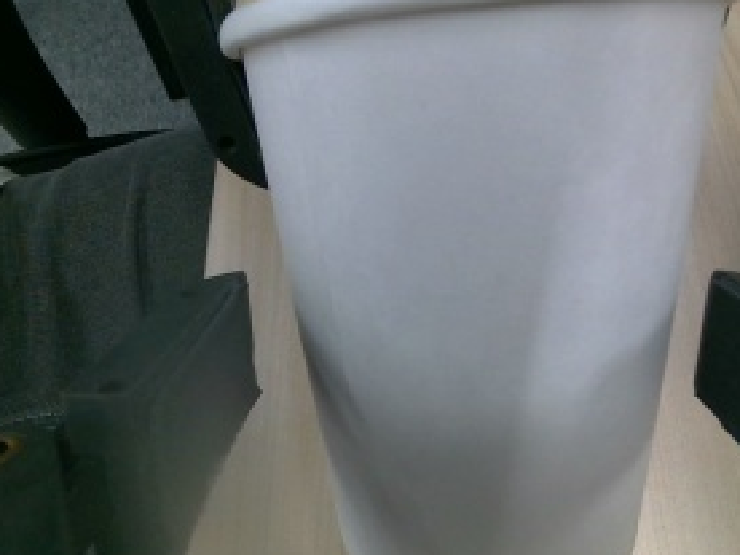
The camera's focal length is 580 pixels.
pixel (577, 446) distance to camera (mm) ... 85
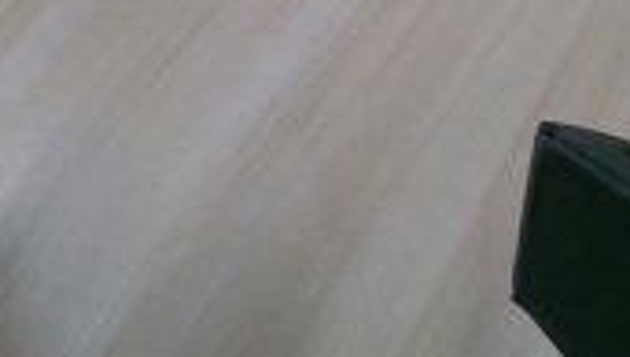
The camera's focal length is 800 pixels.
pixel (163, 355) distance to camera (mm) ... 128
